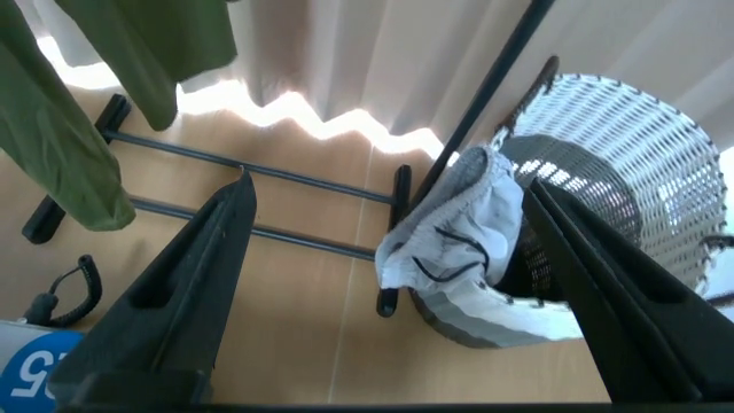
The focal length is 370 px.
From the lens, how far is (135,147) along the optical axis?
0.834 m

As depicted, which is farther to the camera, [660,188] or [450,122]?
[450,122]

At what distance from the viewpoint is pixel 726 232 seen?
0.507 metres

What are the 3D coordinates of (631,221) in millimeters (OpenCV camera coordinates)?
(508, 29, 699)

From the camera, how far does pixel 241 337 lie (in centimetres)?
73.5

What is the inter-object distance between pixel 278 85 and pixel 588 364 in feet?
3.216

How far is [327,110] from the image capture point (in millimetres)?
953

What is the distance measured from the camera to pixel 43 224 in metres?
0.720

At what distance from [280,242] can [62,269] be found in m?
0.416

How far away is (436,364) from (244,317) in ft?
1.354

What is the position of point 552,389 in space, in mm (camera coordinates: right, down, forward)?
(411, 401, 806)

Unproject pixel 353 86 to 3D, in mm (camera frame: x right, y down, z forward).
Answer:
(-27, -292, 901)

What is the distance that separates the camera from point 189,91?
0.910 m

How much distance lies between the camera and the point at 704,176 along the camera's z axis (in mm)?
587

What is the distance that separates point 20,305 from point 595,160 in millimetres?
1135

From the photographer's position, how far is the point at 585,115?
0.687 m

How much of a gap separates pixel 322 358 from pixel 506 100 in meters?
0.652

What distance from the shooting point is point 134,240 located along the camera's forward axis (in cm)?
75.3

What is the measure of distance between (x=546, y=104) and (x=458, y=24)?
0.777 ft

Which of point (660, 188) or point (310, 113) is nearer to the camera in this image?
point (660, 188)
